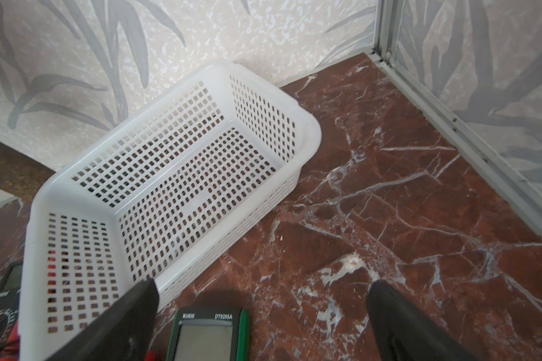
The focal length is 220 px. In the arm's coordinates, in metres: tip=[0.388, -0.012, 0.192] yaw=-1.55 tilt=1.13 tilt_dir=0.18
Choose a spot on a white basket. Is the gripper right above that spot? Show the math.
White basket: at (151, 205)
Spot straight below the gripper: (317, 321)
Offset right in the picture: about -0.255 m
Offset up in the picture: about 0.156 m
Picture right, in the arm's axes = (cos(yaw), sin(yaw)) = (cos(-1.55), sin(-1.55)) = (0.021, -1.000)
Picture up, in the arm's axes = (-sin(yaw), cos(yaw)) = (1.000, 0.021)
Move = offset right * picture right + offset up * picture up = -0.255 * (0.021, -1.000) + 0.156 * (1.000, 0.021) = (0.151, 0.258) m
Target = tip + move = (0.388, -0.012) + (0.151, 0.258) = (0.539, 0.246) m
Distance to move = sqrt(0.151^2 + 0.258^2) = 0.299 m
Lined up (within 0.02 m)? 0.299 >= 0.02, so no
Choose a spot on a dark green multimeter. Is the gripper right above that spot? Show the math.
Dark green multimeter: at (211, 331)
Spot straight below the gripper: (317, 321)
Offset right in the picture: about -0.108 m
Offset up in the picture: about -0.009 m
Picture right, in the arm's axes = (cos(yaw), sin(yaw)) = (cos(-1.55), sin(-1.55)) = (0.021, -1.000)
Picture up, in the arm's axes = (-sin(yaw), cos(yaw)) = (1.000, 0.021)
Move = offset right * picture right + offset up * picture up = -0.108 * (0.021, -1.000) + (-0.009) * (1.000, 0.021) = (-0.011, 0.108) m
Target = tip + move = (0.388, -0.012) + (-0.011, 0.108) = (0.377, 0.096) m
Distance to move = sqrt((-0.011)^2 + 0.108^2) = 0.109 m
Lined up (within 0.02 m)? 0.109 >= 0.02, so no
